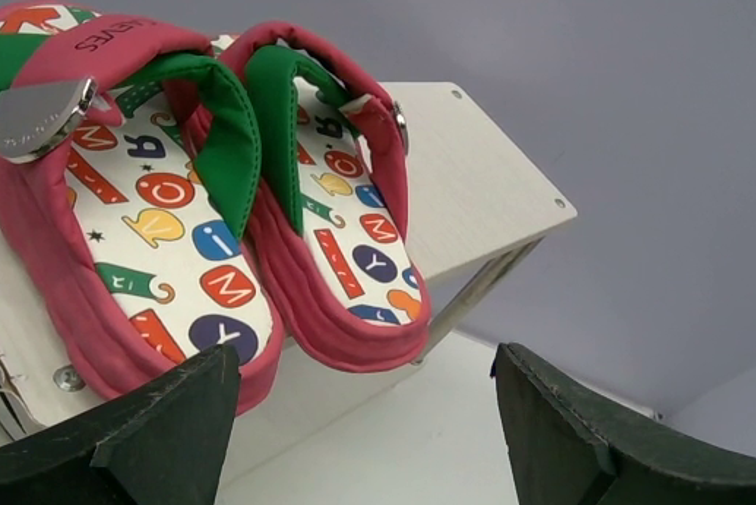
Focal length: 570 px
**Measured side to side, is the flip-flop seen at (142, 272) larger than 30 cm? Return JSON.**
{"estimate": false}

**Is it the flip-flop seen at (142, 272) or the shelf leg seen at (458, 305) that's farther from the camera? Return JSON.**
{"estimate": "shelf leg"}

